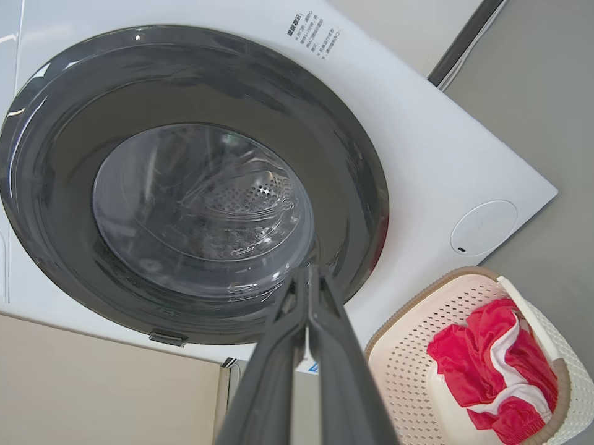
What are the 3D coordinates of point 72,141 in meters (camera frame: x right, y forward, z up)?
(-0.266, 0.370, 0.096)

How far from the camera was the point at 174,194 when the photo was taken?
0.478m

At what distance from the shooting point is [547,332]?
31.4cm

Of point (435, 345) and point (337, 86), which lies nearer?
point (337, 86)

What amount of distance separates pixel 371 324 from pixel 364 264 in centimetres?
20.6

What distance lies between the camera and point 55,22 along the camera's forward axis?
327 millimetres

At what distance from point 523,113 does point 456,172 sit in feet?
1.181

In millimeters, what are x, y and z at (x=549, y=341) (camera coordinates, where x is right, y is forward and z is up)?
(269, 302, -126)

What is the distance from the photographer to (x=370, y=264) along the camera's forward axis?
0.489 m

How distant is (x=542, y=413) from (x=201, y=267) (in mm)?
531

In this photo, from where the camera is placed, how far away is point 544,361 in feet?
1.212

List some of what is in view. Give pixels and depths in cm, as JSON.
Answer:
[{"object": "basket", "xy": [413, 371], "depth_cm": 57.0}]

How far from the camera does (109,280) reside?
48.2cm

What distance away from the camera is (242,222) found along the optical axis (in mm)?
521

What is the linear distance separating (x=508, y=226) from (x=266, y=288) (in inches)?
17.32

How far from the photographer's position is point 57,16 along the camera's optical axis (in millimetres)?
325

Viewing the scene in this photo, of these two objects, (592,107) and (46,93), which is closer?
(46,93)
